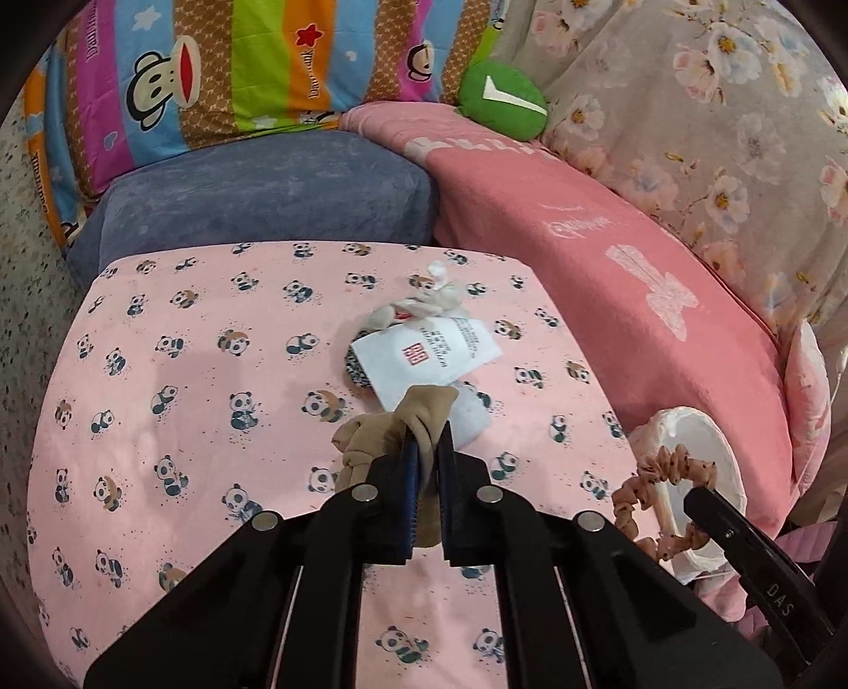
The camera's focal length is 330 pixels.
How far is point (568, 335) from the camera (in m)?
0.404
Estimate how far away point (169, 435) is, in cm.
19.8
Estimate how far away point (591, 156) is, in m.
0.912
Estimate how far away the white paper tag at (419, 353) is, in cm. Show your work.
Real size ≈ 10.6 cm
Endpoints: (368, 378), (484, 323)
Size in the image = √((484 − 368)² + (378 − 323)²) = 128 px
Depth = focal length × real size / size in the image = 330 × 10.6 / 128 = 27.3 cm
